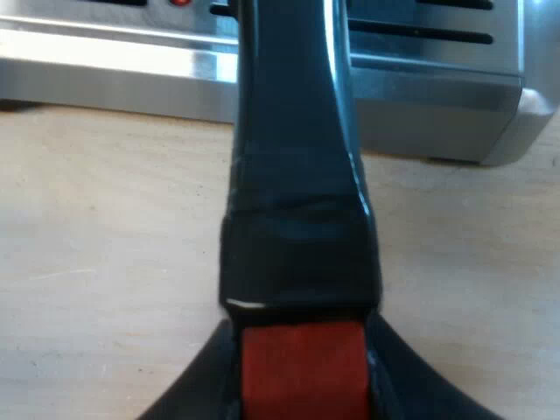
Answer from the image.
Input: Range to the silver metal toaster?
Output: 224 mm.
